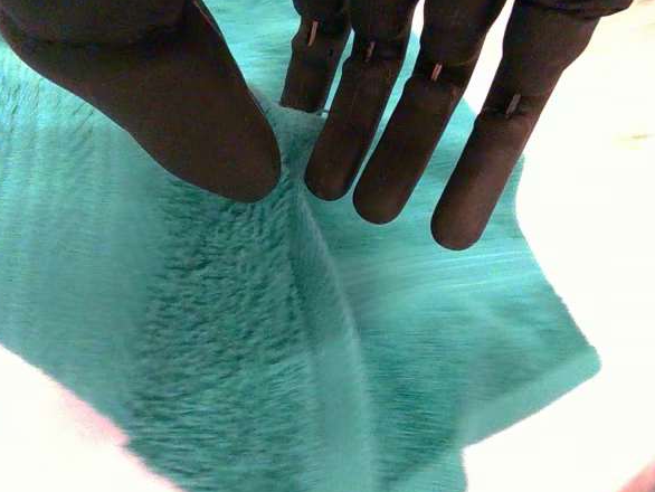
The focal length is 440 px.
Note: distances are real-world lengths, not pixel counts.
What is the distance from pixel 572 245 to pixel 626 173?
14.8 cm

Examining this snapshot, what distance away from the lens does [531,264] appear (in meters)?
0.303

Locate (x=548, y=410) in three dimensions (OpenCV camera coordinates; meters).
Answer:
(0.118, 0.088, 0.237)

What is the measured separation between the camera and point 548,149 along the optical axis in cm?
49.8

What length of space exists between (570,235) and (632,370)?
12.2 centimetres

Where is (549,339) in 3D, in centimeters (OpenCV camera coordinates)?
(13.4, 5.6, 26.7)

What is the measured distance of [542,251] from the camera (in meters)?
0.338

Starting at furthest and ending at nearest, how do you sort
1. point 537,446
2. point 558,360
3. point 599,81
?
point 599,81 → point 558,360 → point 537,446

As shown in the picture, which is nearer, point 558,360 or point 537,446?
point 537,446

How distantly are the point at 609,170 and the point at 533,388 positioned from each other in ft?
1.135

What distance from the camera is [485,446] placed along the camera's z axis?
194 mm

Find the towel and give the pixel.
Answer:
[226, 341]

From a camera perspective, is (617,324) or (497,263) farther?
(617,324)

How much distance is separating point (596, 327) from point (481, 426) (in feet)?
0.624

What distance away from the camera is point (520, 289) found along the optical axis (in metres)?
0.276

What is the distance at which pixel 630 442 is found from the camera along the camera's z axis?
0.904 feet

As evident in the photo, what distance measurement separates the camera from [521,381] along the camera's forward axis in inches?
9.04

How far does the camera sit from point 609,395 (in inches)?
11.42
